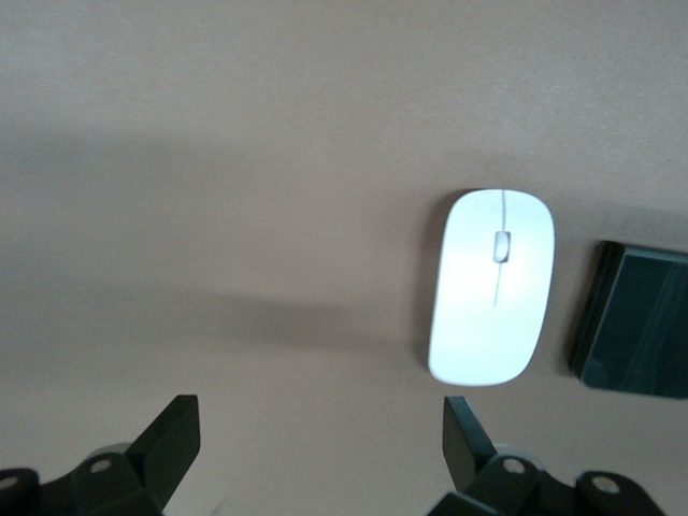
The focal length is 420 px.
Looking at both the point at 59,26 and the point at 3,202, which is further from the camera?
the point at 3,202

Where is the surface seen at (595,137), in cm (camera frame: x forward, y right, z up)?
(20.9, 12.5, 6.4)

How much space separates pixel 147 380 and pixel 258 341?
73 mm

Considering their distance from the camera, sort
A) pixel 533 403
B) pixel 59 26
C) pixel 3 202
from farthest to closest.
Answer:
pixel 533 403 > pixel 3 202 > pixel 59 26

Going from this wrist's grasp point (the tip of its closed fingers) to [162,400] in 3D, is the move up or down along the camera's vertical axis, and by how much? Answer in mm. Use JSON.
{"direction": "down", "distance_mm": 22}

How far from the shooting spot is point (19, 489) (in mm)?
95

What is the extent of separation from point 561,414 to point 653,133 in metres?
0.17

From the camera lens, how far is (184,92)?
0.20m

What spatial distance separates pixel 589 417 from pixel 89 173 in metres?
0.32

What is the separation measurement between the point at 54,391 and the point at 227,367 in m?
0.11

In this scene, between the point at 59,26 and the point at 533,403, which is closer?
the point at 59,26

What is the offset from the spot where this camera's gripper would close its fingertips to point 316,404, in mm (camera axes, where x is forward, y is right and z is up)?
(89, -8, -24)

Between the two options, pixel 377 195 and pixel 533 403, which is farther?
pixel 533 403

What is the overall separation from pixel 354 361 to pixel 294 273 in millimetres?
64

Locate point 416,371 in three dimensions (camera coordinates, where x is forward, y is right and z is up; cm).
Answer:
(24.7, 4.1, -6.4)

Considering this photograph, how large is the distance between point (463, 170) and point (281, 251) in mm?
105

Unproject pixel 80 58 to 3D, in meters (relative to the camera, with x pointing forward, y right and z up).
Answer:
(0.199, -0.129, 0.099)

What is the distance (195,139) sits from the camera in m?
0.21

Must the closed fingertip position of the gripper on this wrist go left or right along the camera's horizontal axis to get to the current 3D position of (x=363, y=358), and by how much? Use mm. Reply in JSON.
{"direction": "right", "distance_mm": 20}

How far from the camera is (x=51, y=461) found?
265mm

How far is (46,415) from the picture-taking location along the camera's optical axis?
0.838 ft

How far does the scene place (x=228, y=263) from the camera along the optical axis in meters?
0.23

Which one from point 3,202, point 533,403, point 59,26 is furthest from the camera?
point 533,403

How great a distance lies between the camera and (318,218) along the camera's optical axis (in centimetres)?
22.1

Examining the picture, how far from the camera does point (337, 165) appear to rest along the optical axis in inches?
8.39

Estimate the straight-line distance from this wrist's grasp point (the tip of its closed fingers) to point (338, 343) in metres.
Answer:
0.08

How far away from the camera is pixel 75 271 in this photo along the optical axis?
0.23 metres
